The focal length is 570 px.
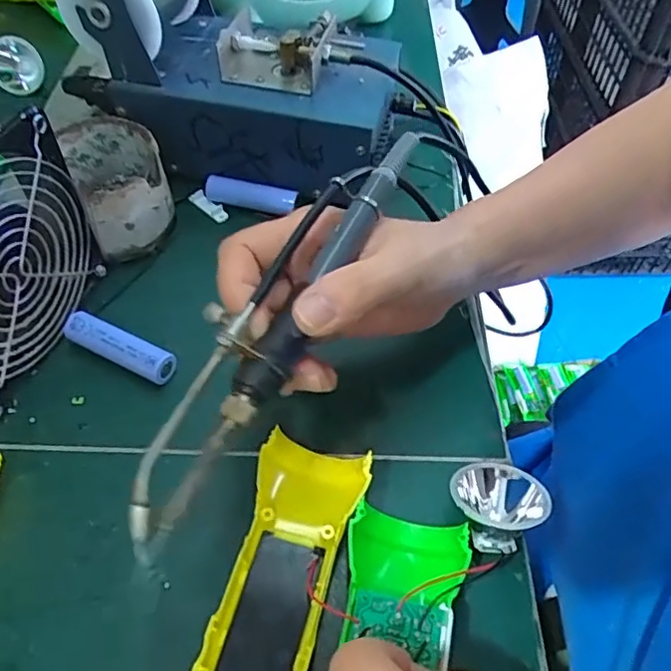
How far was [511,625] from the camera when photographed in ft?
0.83

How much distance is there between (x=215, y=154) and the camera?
15.67 inches

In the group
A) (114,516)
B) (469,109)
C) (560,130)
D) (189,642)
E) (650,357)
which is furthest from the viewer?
(560,130)

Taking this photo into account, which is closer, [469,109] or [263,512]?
[263,512]

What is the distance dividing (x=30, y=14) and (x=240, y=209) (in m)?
0.39

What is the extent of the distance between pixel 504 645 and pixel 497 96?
703 mm

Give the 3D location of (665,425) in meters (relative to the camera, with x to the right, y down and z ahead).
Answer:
(0.113, 0.031, 0.196)

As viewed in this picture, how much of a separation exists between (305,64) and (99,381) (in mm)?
246

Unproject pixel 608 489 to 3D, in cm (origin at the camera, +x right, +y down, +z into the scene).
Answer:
(10.5, 5.9, 22.1)

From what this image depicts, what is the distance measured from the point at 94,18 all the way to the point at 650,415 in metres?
0.36

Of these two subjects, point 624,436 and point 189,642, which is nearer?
point 624,436

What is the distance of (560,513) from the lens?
25.4 centimetres

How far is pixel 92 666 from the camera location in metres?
0.24

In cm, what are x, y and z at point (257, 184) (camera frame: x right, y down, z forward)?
(-5.5, -10.5, 40.1)

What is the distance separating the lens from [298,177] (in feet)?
1.28

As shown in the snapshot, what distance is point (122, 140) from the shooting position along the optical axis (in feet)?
1.27

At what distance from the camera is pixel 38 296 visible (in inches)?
12.03

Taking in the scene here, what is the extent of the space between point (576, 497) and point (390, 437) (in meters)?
0.10

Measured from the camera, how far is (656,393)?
7.95 inches

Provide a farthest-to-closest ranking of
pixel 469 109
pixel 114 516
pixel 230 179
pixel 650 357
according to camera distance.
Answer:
pixel 469 109 > pixel 230 179 > pixel 114 516 > pixel 650 357

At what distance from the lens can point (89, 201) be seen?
0.33m

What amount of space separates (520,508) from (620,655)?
0.07m
